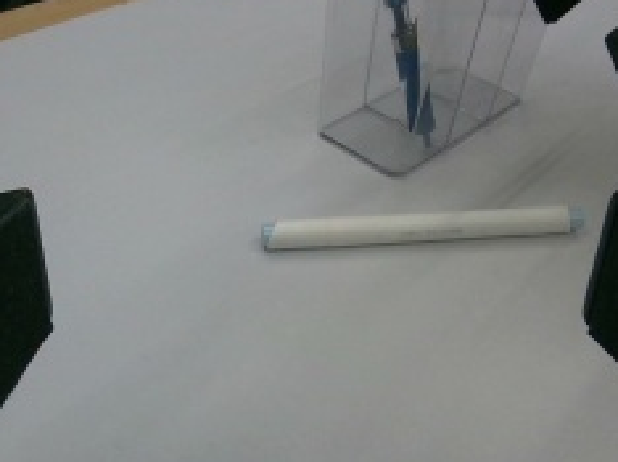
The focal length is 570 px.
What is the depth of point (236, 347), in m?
0.215
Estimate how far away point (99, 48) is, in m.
0.397
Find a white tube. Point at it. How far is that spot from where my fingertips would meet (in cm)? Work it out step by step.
Where the fingertips would meet: pixel (326, 270), depth ≈ 11.2 cm
White tube: pixel (540, 220), depth ≈ 25.7 cm
Ahead = object depth − fingertip depth = 25.7 − 11.2 = 14.5 cm
Right of the fingertips ≈ 11.0 cm
Down from the fingertips ≈ -1.4 cm
Distance = √(ahead² + right² + down²) = √(14.5² + 11.0² + (-1.4)²) = 18.3 cm
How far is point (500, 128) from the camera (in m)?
0.329
